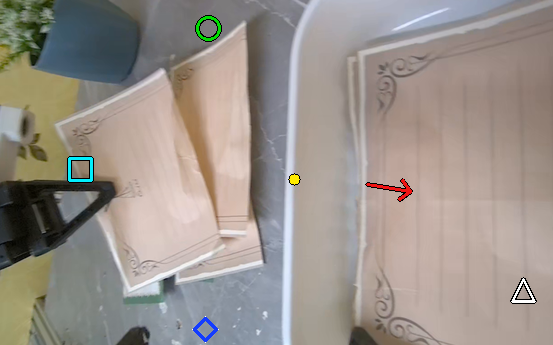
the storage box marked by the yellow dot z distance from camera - 18.6 cm
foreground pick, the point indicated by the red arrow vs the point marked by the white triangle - the point marked by the white triangle
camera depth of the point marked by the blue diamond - 30.6 cm
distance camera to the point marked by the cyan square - 30.5 cm
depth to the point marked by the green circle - 36.0 cm
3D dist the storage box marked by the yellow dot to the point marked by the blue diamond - 20.6 cm
